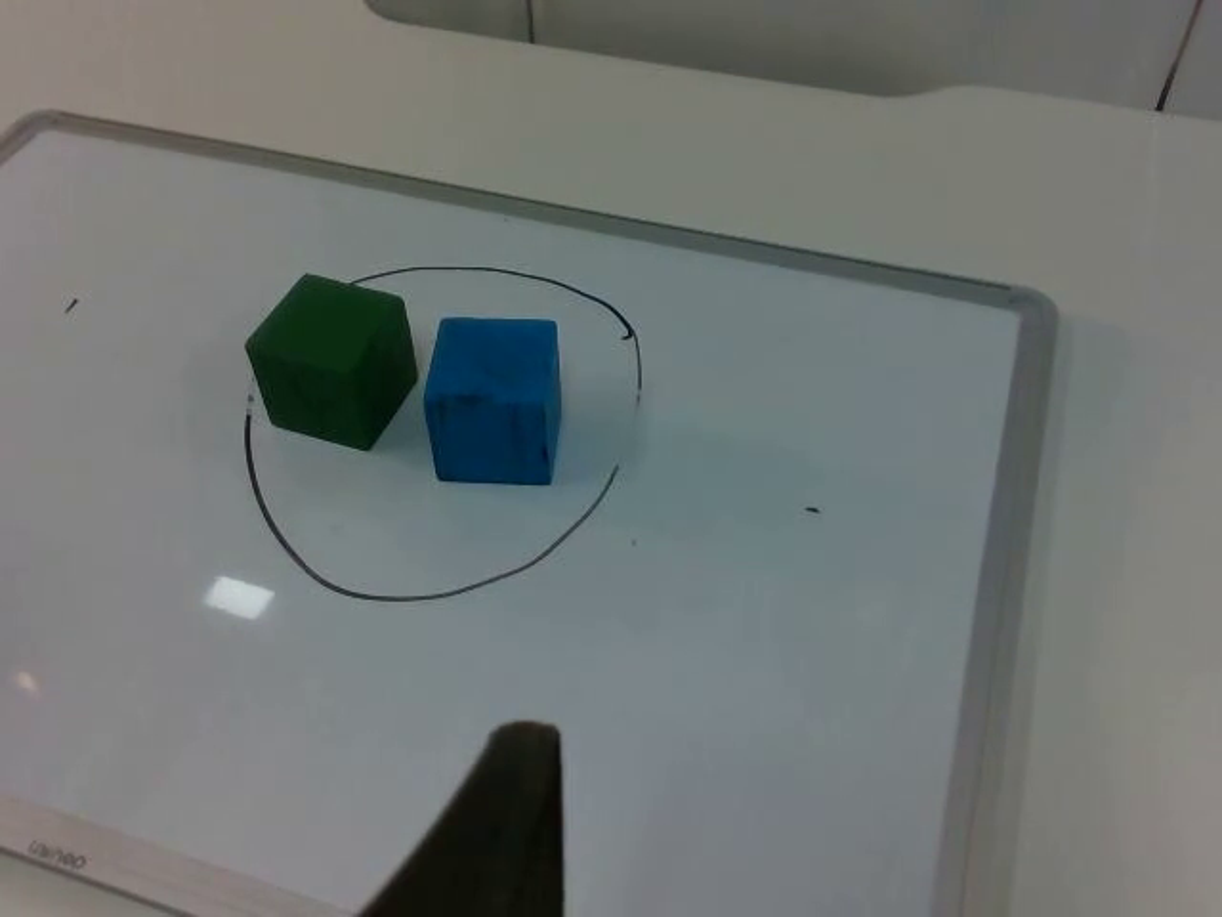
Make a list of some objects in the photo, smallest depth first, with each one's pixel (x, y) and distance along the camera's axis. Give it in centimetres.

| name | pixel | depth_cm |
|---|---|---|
| whiteboard | [762, 597] | 45.4 |
| blue cube | [493, 388] | 45.5 |
| green cube | [333, 362] | 47.2 |

